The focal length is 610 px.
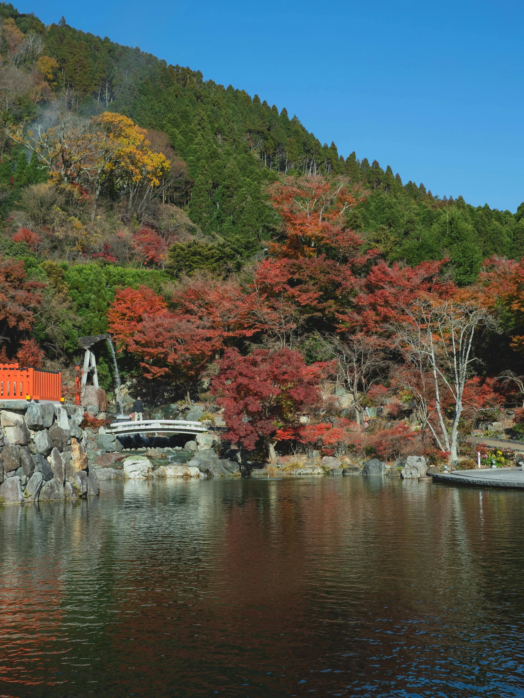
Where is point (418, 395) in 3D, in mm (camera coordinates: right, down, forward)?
(7685, 2303, 30078)

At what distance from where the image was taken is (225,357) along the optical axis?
32.3m

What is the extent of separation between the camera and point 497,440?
30.2 metres

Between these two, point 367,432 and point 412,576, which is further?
point 367,432

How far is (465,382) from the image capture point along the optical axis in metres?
32.7

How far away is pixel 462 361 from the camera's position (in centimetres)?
2889

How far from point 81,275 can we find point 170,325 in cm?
872

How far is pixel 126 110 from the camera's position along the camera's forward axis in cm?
6944

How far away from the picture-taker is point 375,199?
2237 inches

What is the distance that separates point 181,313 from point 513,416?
2015cm

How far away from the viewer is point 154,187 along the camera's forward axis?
195 ft

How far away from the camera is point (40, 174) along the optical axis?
51688 millimetres

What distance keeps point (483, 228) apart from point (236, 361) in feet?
108

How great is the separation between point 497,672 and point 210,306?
1244 inches

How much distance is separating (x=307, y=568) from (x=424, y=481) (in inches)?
617

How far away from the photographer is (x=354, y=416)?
113ft

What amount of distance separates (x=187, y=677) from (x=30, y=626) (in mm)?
2970

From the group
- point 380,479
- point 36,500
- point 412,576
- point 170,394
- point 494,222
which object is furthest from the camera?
point 494,222

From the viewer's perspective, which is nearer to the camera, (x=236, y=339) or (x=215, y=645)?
(x=215, y=645)

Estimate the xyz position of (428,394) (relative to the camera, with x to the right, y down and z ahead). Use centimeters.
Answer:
(853, 234, 3134)

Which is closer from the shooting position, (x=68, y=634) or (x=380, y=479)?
(x=68, y=634)

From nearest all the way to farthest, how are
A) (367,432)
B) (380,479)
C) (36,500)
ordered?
(36,500)
(380,479)
(367,432)

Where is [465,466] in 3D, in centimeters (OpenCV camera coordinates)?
(901, 519, 2703)
